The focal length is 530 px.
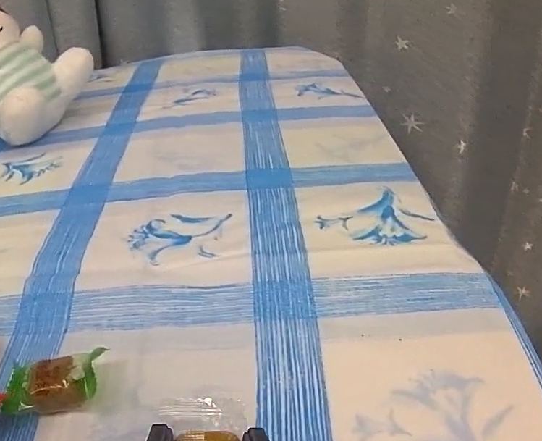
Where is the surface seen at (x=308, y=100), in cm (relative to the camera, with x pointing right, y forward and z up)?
(3.4, 46.7, 10.5)

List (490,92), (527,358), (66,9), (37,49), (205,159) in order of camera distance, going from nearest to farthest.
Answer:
(527,358) → (205,159) → (37,49) → (66,9) → (490,92)

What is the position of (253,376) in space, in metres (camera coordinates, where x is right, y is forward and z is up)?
(-0.007, 0.212, -0.062)

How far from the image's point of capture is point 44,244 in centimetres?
29.4

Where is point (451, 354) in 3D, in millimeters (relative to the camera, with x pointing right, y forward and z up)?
(79, 218, -55)

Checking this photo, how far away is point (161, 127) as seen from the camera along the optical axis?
0.428 meters

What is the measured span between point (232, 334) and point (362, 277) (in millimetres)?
71

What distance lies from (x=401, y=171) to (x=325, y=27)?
1.313 ft

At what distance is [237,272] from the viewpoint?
26.7 centimetres

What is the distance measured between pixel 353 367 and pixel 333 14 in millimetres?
565

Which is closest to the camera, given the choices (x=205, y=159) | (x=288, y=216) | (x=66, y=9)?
(x=288, y=216)

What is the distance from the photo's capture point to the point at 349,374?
212 millimetres

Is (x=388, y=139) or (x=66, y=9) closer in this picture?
(x=388, y=139)

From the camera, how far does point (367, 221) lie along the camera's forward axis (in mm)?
300

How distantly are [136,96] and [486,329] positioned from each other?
1.282ft

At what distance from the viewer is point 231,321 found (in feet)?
0.784

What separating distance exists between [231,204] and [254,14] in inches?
16.99

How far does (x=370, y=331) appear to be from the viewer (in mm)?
231

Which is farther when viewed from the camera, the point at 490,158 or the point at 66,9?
the point at 490,158

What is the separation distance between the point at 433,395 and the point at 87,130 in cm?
35.4

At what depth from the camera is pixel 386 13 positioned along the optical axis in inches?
26.16

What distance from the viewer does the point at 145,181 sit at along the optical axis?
0.351 meters

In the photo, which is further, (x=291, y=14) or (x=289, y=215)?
(x=291, y=14)
